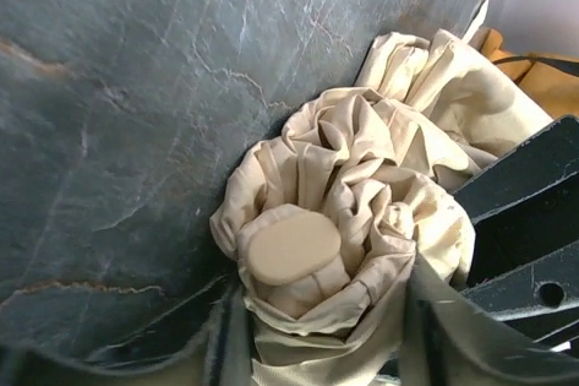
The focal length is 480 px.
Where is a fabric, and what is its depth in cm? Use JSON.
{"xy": [373, 153], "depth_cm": 13.5}
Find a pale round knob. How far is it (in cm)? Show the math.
Pixel: (290, 249)
Opposite edges: (250, 269), (334, 227)
Size in pixels = √((334 - 250)² + (269 - 227)²) = 94 px
Real size ≈ 2.2 cm
Distance = focal length · real size / size in pixels = 480 · 2.2 / 94 = 11.2 cm
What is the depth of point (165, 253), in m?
0.104
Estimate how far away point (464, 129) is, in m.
0.217
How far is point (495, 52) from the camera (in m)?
0.665
